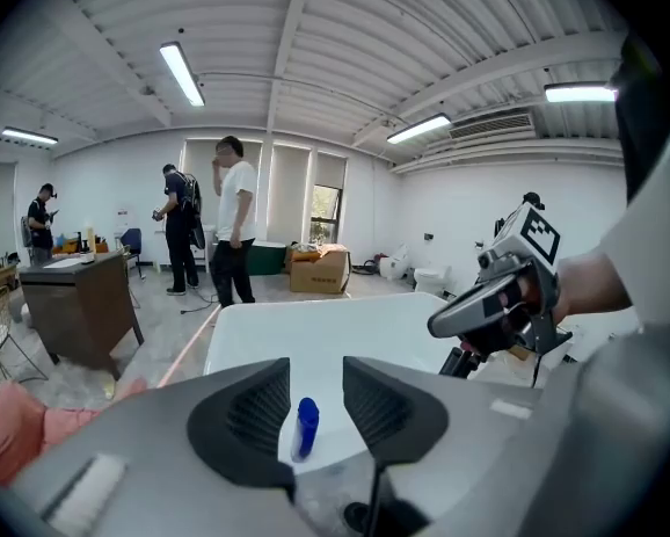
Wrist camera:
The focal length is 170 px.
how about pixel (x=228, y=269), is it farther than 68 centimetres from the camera Yes
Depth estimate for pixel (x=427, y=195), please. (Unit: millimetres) About 3614 millimetres.
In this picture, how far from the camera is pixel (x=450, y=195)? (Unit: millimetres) Looks like 3101 millimetres.
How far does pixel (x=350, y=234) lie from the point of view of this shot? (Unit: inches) Close to 163.1 inches.
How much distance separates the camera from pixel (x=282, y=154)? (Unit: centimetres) 315.0 centimetres or so.
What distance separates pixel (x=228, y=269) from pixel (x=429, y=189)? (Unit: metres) Roughly 4.154 metres in a straight line.
